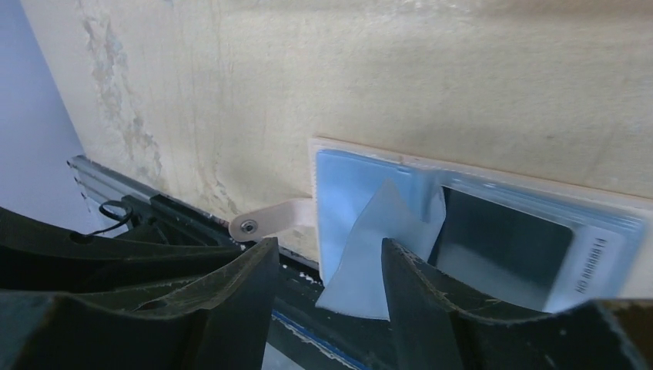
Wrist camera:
1. What distance separates the surface at column 142, row 210 from the camera in centimeters? Leave out the unit.
38.8
2. How far from the camera would you say the surface at column 556, row 179 is in centimeters? Leave out the unit.
12.3
3. Compute the depth of the surface at column 416, row 234 in camera coordinates. (Unit: centimeters) Leave out the unit.
16.0
4. Find the distance between the surface at column 415, row 220 and the camera. (Unit: centimeters) Leave out the unit.
15.8
